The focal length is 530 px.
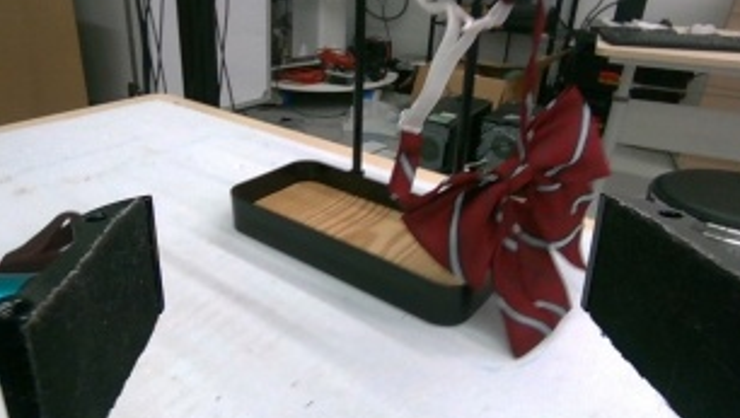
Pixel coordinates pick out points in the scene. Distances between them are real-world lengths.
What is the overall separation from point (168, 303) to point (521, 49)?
120.49 inches

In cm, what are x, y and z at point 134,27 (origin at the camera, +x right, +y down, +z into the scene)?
(-92.6, -71.3, 196.7)

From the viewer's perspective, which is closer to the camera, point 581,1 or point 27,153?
point 27,153

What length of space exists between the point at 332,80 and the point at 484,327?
2.680 metres

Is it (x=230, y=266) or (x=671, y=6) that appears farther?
(x=671, y=6)

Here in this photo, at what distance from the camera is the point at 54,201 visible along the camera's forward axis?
42.1cm

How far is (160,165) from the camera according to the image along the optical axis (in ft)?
1.644

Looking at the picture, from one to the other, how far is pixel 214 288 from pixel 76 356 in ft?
0.890

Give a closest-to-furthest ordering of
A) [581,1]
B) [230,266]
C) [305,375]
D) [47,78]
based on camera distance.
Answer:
1. [305,375]
2. [230,266]
3. [47,78]
4. [581,1]

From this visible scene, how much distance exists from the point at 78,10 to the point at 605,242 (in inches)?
99.25

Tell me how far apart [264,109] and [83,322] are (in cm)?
279.0

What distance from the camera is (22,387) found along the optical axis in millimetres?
57

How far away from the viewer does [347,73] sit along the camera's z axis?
2.891 m

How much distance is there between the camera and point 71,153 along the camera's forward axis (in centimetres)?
51.7

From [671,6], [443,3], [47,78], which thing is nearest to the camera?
[443,3]

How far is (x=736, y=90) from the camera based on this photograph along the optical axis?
1965 millimetres

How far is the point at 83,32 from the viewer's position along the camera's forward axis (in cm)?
213.7

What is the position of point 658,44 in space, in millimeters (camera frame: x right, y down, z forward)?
(693, -399, 1336)

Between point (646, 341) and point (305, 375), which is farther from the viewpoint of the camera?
point (305, 375)

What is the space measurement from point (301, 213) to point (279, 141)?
19.4 centimetres

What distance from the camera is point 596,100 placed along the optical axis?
2527 mm

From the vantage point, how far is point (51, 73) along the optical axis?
1.744 m

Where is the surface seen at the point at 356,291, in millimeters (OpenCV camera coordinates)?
(-9, 53, 339)
